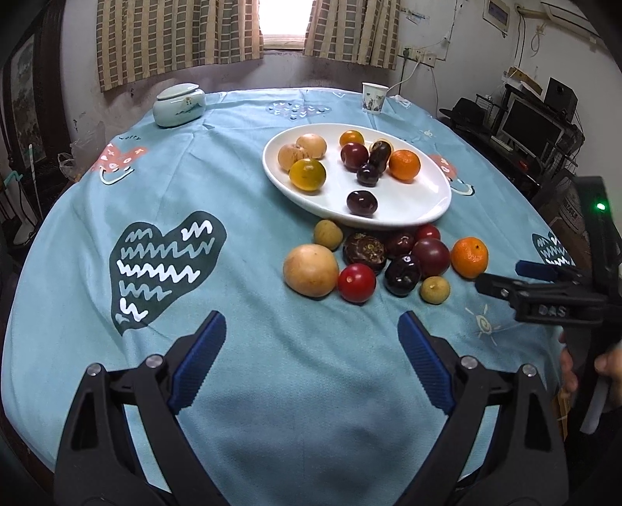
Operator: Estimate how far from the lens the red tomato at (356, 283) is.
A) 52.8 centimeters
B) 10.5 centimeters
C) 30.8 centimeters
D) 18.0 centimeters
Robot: D) 18.0 centimeters
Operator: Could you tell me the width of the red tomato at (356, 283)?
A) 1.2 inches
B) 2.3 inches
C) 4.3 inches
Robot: A) 1.2 inches
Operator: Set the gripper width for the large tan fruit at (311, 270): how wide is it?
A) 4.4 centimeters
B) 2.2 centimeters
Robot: A) 4.4 centimeters
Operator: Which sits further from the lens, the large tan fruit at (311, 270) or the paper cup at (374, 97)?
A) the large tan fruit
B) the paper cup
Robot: B) the paper cup
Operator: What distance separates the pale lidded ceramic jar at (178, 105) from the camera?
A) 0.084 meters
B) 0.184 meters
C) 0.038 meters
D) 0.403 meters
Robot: D) 0.403 meters
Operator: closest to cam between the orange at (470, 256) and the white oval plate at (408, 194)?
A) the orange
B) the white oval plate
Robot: A) the orange
